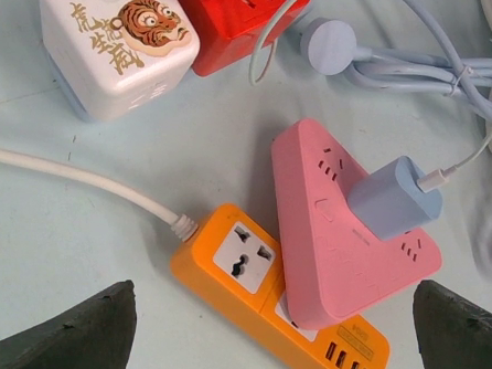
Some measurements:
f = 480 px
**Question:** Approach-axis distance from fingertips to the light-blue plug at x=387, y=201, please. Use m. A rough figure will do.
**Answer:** Close to 0.12 m.

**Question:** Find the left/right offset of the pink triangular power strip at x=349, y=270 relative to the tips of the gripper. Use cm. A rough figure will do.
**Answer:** My estimate is 4 cm to the right.

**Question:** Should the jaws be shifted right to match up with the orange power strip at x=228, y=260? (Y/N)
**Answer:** N

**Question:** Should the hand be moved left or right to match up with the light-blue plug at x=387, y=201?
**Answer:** Right, that's it.

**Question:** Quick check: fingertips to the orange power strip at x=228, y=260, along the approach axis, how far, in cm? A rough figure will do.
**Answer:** That'd be 9 cm.

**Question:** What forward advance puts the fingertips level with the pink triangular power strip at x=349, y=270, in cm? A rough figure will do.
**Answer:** Roughly 9 cm ahead of the tips.

